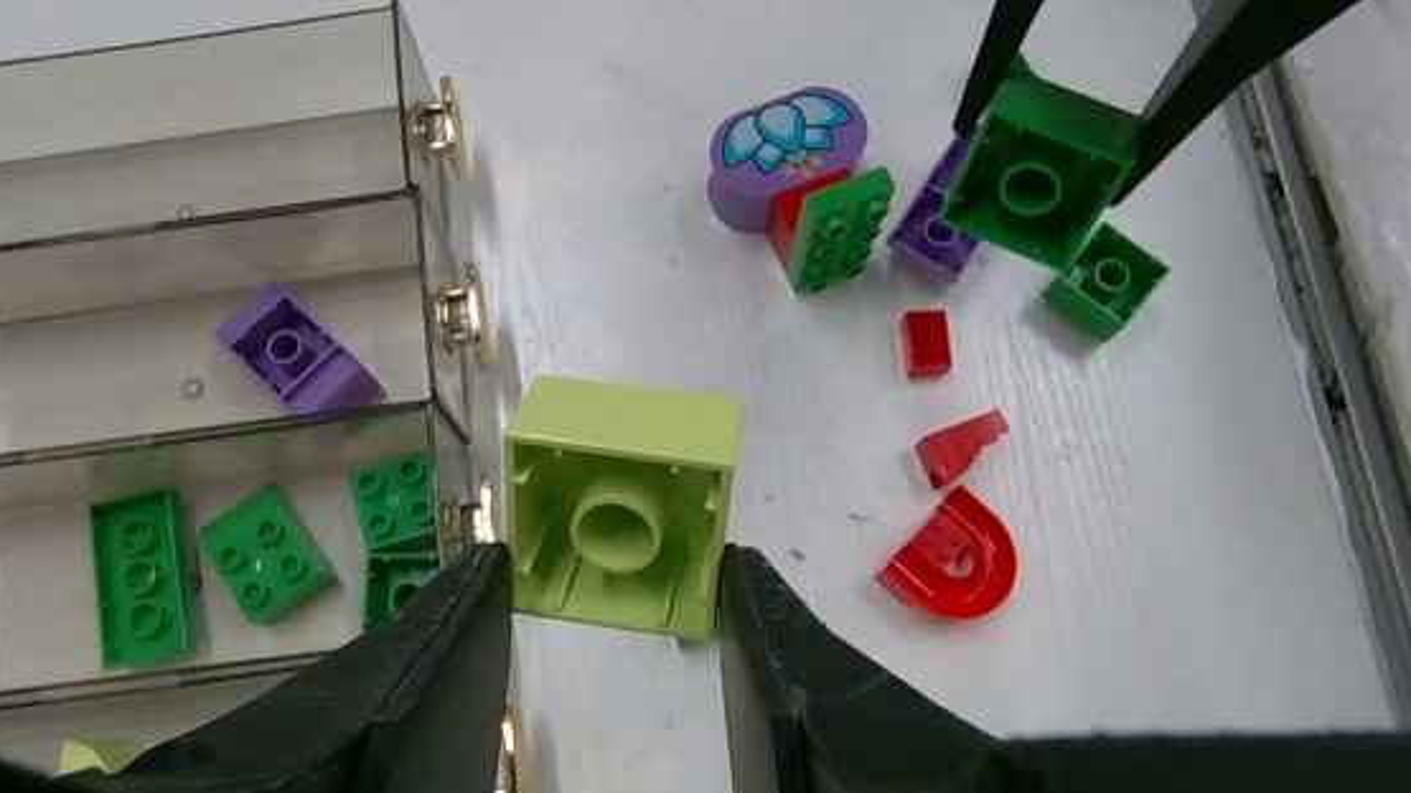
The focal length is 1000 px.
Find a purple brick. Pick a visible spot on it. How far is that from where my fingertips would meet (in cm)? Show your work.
Where the fingertips would meet: at (611, 567), depth ≈ 14.9 cm
Purple brick: at (924, 240), depth ≈ 38.8 cm
Forward = object depth − fingertip depth = 38.8 − 14.9 = 23.9 cm
Right of the fingertips ≈ 11.3 cm
Down from the fingertips ≈ -10.2 cm
Total distance = √(forward² + right² + down²) = √(23.9² + 11.3² + (-10.2)²) = 28.3 cm
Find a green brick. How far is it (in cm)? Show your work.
Location: (619, 468)
Opposite edges: (598, 624), (629, 387)
Span in the image = √((629 − 598)² + (624 − 387)²) = 239 px
Physical span ≈ 3.6 cm
Distance = focal length × physical span / span in the image = 1000 × 3.6 / 239 = 15.1 cm
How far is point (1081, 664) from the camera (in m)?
0.366
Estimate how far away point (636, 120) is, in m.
0.424
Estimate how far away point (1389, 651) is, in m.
0.365
